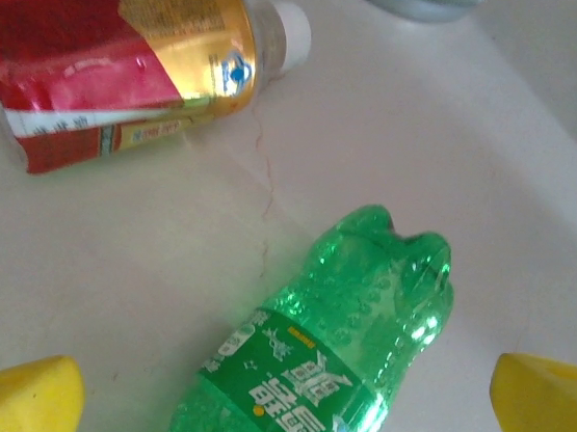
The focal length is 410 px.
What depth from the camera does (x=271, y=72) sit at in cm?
18.7

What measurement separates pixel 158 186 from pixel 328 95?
0.372ft

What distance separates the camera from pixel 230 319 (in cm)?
17.4

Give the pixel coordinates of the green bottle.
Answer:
(331, 371)

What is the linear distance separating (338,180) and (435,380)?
0.116 meters

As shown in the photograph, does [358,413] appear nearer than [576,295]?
Yes

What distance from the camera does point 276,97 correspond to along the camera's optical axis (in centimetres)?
22.0

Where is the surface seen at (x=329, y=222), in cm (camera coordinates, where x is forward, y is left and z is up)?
(21.1, -2.1, -0.4)

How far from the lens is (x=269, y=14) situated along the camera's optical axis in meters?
0.176

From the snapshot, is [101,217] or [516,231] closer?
[101,217]

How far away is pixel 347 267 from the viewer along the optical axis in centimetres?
14.3

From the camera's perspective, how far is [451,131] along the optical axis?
0.274 meters

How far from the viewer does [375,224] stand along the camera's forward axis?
0.502ft

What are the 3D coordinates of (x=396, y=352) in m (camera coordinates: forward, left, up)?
(0.136, -0.036, -0.046)

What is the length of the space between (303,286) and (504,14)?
0.333 m

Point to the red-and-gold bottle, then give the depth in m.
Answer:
[113,70], 0.128 m

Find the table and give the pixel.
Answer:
[487, 184]

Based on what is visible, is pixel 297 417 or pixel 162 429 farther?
pixel 162 429

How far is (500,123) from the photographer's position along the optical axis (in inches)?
11.82

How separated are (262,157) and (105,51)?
0.093 metres
